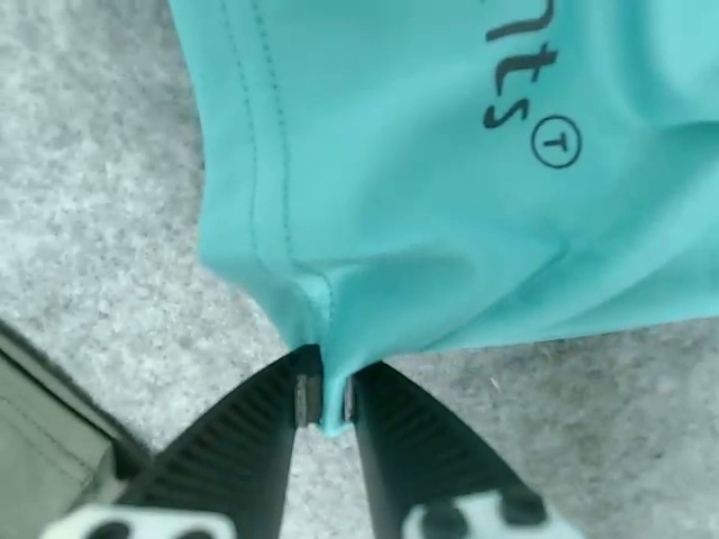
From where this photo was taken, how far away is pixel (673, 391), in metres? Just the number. 0.156
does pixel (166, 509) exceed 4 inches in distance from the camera No
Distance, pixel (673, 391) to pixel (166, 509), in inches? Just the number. 5.8
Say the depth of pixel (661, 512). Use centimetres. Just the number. 19.5
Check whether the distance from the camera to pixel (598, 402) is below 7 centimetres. No
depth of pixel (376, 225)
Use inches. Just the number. 4.4
